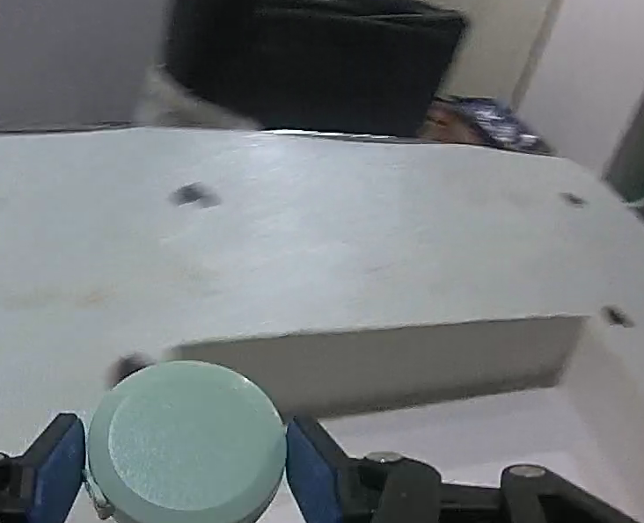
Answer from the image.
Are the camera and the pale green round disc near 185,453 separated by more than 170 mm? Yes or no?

No.

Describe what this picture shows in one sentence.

A gripper with dark jaws holds a round, pale green object in front of a white surface with a rectangular recess, with a black object behind it.

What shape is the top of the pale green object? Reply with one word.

Round

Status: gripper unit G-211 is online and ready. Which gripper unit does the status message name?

G-211

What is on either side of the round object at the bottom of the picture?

The gripper's jaws

